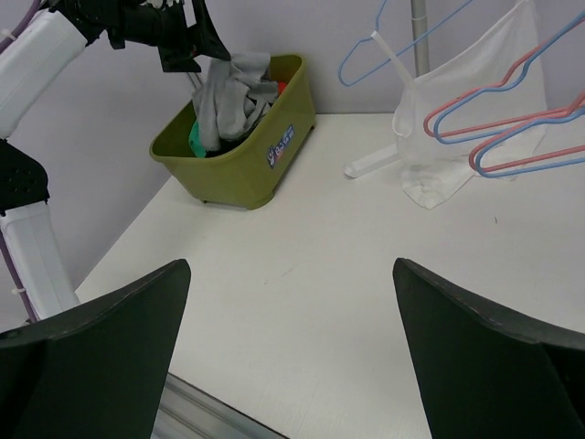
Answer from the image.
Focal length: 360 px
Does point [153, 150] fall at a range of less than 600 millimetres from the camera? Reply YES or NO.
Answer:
NO
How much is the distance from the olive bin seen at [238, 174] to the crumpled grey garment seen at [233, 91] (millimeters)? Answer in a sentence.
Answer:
The straight-line distance between the olive bin seen at [238, 174] and the crumpled grey garment seen at [233, 91] is 169 millimetres.
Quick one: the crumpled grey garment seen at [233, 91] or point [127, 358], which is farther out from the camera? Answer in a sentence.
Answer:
Given point [127, 358] and the crumpled grey garment seen at [233, 91], the farther one from the lens is the crumpled grey garment seen at [233, 91].
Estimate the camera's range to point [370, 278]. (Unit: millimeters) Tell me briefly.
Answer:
Point [370, 278] sits 583 millimetres from the camera.
